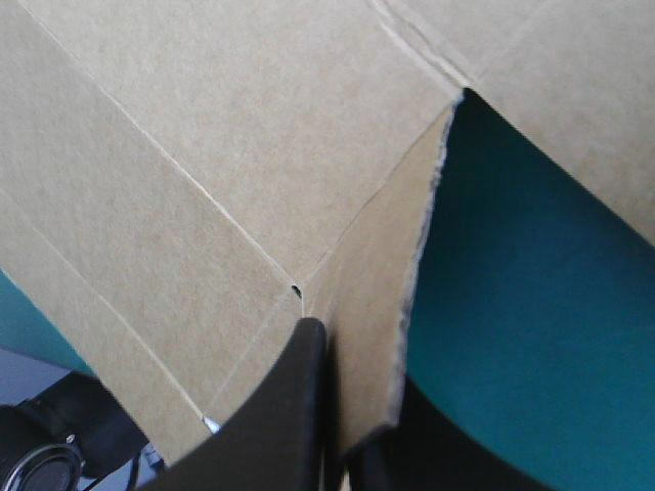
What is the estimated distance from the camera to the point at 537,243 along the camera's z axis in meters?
0.15

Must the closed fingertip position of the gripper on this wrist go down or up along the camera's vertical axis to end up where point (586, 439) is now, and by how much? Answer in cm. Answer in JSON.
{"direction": "down", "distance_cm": 4.0}

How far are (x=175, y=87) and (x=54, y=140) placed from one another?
0.12m

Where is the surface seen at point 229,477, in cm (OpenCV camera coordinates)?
(-1.2, 3.1, 6.1)

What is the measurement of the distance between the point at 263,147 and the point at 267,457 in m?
0.14

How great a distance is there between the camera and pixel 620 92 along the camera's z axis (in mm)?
119

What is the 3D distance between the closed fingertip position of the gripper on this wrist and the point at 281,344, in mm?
122

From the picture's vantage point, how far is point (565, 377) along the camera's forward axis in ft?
0.54

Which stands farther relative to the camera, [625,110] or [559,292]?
[559,292]

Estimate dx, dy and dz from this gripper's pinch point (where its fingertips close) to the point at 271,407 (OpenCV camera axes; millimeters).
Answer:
(-10, -2, -41)

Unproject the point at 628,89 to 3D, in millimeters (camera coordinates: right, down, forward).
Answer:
(70, -31, 118)

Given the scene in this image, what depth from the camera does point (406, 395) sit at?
0.08 metres

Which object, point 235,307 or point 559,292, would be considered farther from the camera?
point 235,307

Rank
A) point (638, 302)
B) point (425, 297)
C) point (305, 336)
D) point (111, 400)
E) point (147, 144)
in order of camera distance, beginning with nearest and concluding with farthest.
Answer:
point (305, 336)
point (638, 302)
point (425, 297)
point (147, 144)
point (111, 400)

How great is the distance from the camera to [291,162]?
0.19 m

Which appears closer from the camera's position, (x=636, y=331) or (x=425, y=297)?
(x=636, y=331)

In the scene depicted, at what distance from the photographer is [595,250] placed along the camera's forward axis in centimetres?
14.0

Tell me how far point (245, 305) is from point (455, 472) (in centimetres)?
18.9

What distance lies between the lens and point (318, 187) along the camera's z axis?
18.5 cm

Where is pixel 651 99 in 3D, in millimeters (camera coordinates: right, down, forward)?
(74, -28, 116)

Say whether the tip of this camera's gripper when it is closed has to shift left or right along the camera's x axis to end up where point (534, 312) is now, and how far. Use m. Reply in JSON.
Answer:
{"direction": "right", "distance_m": 0.064}

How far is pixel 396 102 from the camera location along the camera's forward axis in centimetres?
15.3

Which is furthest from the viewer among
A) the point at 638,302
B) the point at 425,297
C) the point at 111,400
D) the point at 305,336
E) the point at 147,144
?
the point at 111,400

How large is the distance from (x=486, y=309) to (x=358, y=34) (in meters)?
0.10

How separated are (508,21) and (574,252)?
0.07 m

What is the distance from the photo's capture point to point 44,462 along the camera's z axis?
367 millimetres

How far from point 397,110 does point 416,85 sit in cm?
1.0
